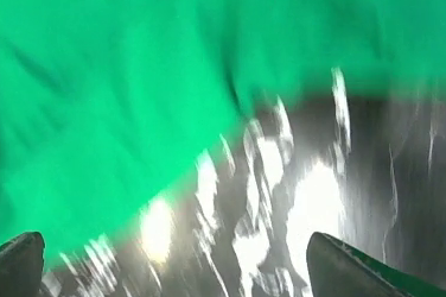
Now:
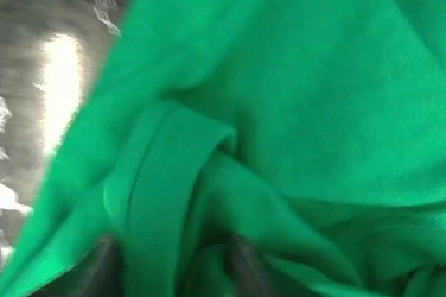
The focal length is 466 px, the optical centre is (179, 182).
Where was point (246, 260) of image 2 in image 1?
on the gripper
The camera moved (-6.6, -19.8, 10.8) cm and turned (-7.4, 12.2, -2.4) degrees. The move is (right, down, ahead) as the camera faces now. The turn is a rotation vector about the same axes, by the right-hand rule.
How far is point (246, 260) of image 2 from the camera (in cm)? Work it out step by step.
Match in image 1: it moves with the camera, so can't triangulate
Depth ≈ 11.5 cm
